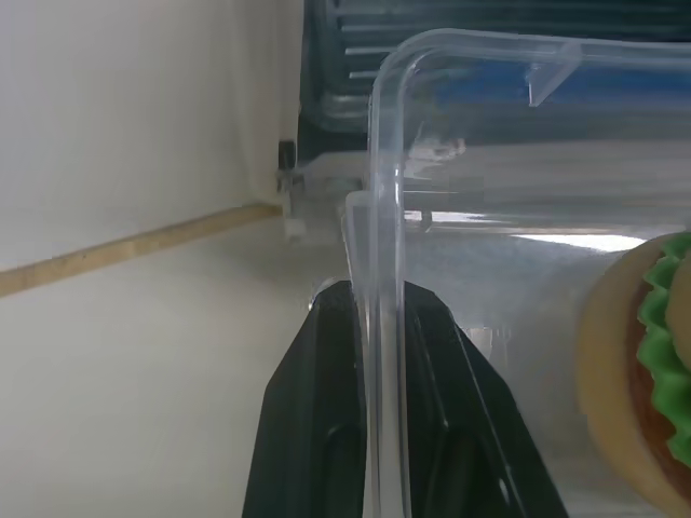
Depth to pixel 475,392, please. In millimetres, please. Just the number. 64
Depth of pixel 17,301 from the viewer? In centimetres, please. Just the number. 16.2
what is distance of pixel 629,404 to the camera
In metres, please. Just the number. 0.117
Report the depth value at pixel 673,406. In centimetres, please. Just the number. 10.1
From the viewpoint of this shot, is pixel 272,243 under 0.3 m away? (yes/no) yes
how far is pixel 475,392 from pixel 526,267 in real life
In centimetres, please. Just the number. 10.5
